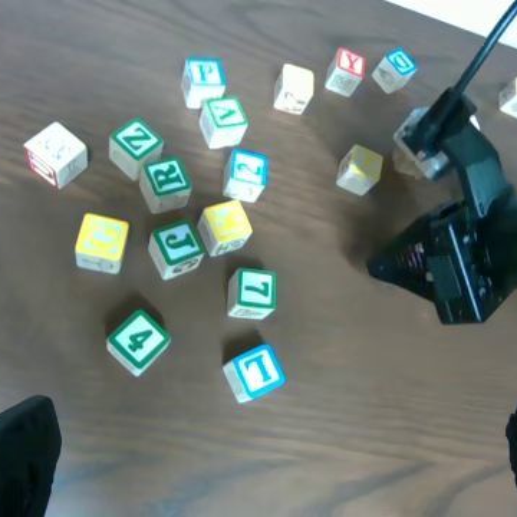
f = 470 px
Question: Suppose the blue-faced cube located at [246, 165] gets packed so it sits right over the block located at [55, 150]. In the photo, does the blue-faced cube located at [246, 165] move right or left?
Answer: left

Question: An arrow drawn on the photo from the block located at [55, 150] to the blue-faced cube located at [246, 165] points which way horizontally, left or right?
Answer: right

